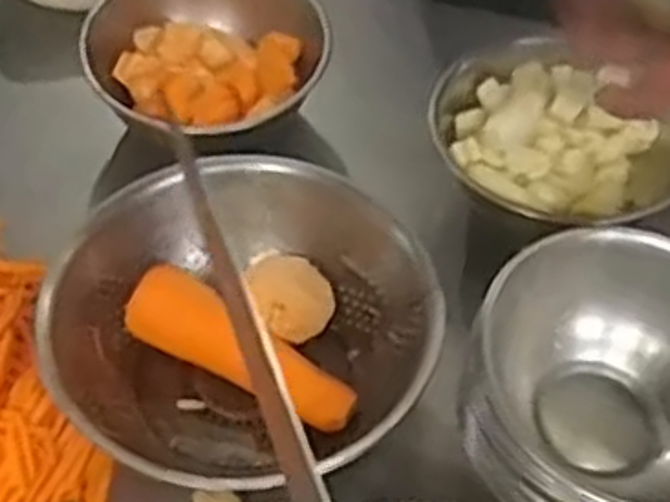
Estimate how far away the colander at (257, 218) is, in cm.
65.9
